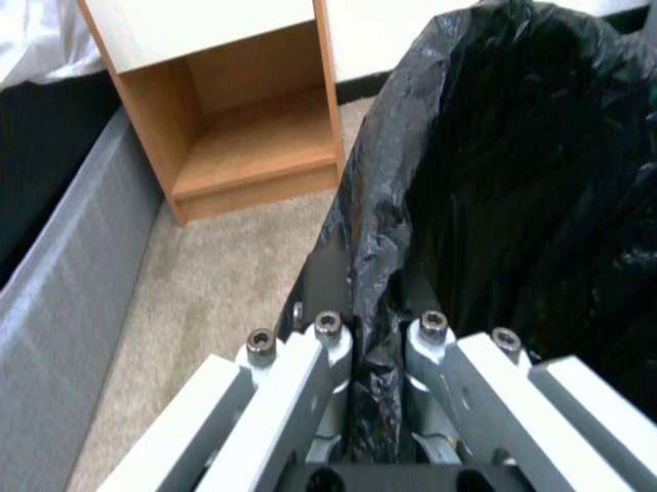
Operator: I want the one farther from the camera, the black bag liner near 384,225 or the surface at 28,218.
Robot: It's the surface at 28,218.
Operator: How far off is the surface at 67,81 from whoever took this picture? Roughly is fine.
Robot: Estimated at 0.60 m.
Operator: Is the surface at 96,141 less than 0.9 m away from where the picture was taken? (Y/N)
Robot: Y
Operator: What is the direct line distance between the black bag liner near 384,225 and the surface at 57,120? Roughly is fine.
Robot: I'd say 0.69 m.
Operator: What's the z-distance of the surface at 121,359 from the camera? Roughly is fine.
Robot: Approximately 0.58 m.
